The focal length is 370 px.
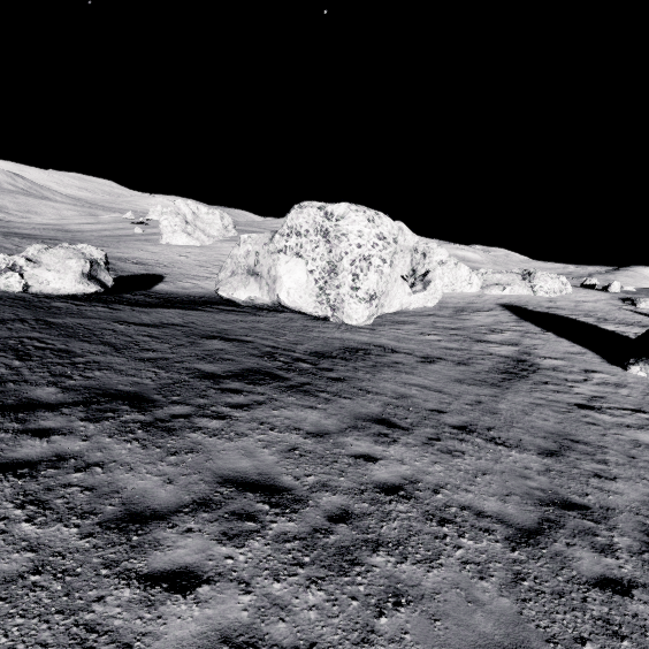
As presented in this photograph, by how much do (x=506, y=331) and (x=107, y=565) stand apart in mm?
26033

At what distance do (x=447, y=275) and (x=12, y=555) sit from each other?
3917 centimetres

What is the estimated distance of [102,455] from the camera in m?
6.06

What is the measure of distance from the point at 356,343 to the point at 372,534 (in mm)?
13200

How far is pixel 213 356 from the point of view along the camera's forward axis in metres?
12.6

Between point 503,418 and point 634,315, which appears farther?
point 634,315

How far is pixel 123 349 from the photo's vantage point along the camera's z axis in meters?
11.8

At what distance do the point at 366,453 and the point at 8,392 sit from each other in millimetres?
7359

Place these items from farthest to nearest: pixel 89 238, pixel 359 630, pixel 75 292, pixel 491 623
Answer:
pixel 89 238, pixel 75 292, pixel 491 623, pixel 359 630

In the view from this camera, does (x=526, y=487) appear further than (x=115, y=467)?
Yes

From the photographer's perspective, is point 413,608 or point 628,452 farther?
point 628,452

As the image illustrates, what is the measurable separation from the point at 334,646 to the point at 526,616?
246 cm

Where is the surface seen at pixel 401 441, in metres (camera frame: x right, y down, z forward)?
(1.77, 2.69, 8.33)

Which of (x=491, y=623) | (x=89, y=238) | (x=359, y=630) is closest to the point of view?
(x=359, y=630)

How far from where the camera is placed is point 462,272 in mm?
38543

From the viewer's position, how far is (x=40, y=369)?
9061 millimetres

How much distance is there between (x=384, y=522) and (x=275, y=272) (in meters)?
19.3

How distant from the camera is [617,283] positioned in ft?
127

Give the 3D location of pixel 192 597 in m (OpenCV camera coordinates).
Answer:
(-1.39, 2.89, 3.87)

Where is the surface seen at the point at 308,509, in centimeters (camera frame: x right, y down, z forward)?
(-23, 281, 554)

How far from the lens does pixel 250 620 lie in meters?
3.71

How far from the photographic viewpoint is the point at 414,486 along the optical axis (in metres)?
6.62

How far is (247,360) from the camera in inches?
498
